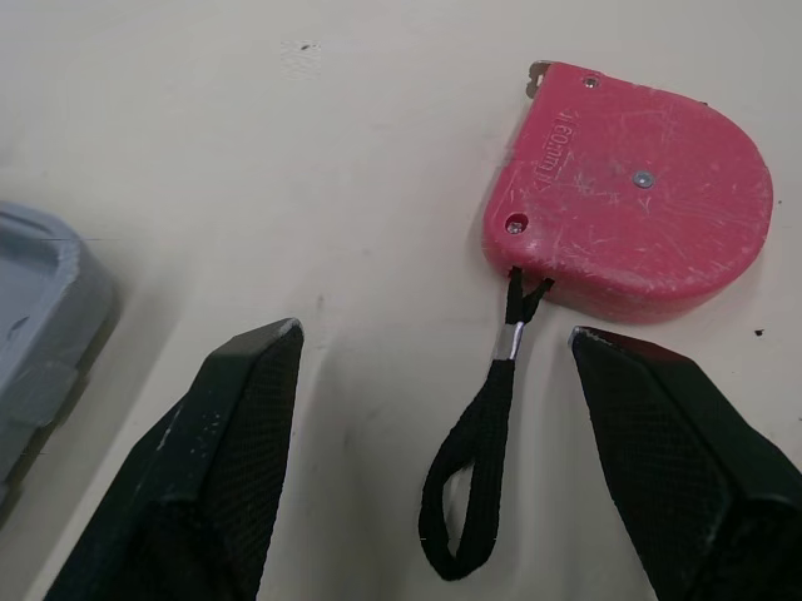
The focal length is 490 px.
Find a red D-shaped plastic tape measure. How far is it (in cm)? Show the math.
Pixel: (630, 199)
Endpoints: (507, 163), (761, 246)
Apparent size = sqrt((761 - 507)^2 + (246 - 163)^2) = 267 px
Physical size: about 5.7 cm
Distance = focal length * physical size / apparent size = 490 * 5.7 / 267 = 10.5 cm
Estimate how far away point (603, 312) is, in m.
0.110
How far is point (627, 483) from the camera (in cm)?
8.1
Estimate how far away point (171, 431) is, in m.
0.062
